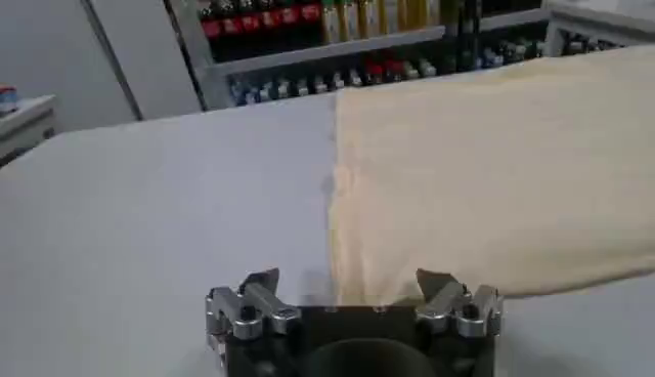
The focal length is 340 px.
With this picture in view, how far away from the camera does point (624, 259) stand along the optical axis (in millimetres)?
228

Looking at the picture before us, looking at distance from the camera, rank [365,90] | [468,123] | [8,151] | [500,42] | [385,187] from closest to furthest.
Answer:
[385,187] < [468,123] < [365,90] < [8,151] < [500,42]

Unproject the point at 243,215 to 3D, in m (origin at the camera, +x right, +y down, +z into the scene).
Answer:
(-0.083, 0.022, 0.330)

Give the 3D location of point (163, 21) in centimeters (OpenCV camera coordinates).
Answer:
(-84.6, -87.9, 171.5)

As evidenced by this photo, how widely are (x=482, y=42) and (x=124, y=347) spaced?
5.341 feet

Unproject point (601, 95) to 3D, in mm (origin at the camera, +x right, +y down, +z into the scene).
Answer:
(355, -126, 436)

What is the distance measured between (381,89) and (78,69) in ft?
6.564

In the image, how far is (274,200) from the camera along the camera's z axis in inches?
13.53

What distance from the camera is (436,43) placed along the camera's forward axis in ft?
4.376

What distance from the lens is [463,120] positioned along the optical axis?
433 mm

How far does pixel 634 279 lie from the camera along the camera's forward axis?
21.7cm

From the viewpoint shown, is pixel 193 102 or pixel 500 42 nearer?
pixel 500 42

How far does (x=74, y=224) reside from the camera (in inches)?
14.13

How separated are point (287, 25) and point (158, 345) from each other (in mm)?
1225

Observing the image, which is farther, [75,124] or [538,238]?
[75,124]

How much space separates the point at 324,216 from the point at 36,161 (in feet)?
1.654

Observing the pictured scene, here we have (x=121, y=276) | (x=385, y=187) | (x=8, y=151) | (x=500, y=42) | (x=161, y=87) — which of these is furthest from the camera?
(x=161, y=87)

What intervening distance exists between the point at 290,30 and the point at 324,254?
1.181m

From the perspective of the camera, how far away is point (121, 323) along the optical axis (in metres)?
0.242

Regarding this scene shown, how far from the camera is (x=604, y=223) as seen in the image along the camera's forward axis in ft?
0.839

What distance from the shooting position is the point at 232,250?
0.291m

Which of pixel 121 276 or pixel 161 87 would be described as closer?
pixel 121 276

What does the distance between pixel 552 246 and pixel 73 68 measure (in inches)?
92.10
